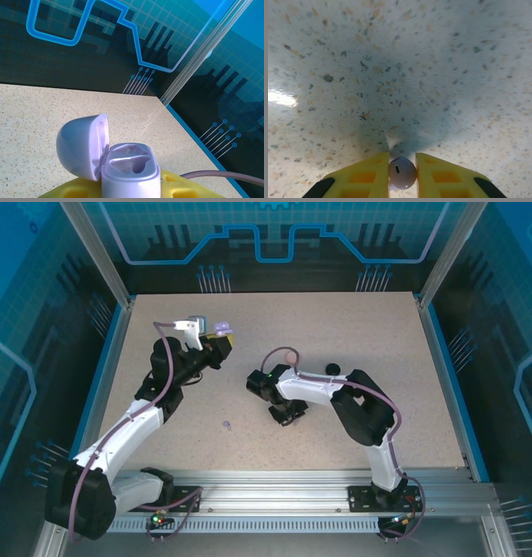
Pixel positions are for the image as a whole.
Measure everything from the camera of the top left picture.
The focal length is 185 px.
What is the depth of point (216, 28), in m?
0.743
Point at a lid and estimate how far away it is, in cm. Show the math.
Pixel: (82, 144)
Opposite edges: (82, 117), (82, 178)
Size in pixels = 178 − 117 = 61 px
True size ≈ 2.1 cm
Distance from the camera = focal length × true size / size in pixels = 185 × 2.1 / 61 = 6.4 cm
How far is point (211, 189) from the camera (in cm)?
58.9
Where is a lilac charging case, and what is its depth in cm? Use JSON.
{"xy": [131, 182], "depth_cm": 5.4}
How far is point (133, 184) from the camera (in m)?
0.054
